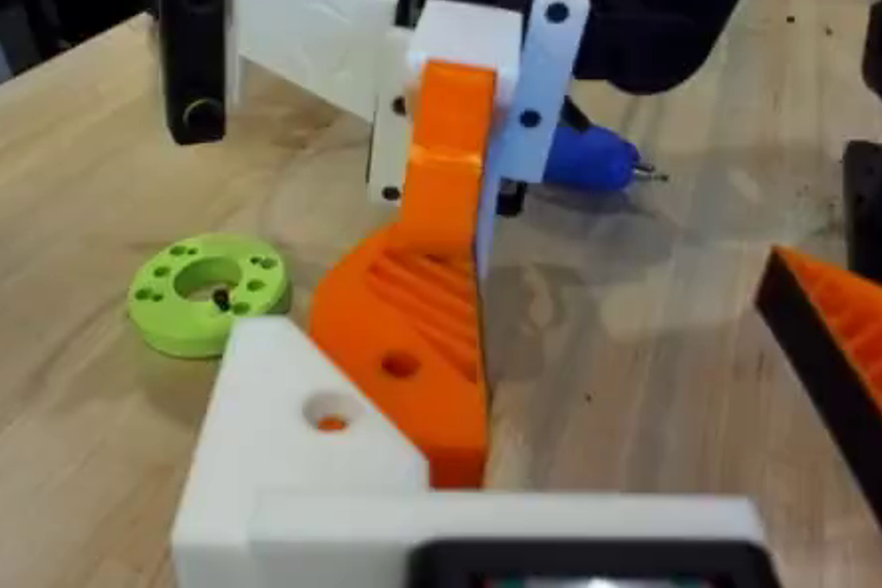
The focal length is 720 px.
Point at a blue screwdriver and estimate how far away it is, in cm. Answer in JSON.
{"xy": [592, 165], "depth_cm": 47.7}
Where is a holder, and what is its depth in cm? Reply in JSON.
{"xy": [197, 324], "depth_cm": 37.8}
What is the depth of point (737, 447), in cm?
33.8
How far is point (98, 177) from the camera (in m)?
0.528
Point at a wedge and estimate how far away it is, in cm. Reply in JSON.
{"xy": [428, 320], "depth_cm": 16.5}
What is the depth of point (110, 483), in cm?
32.7
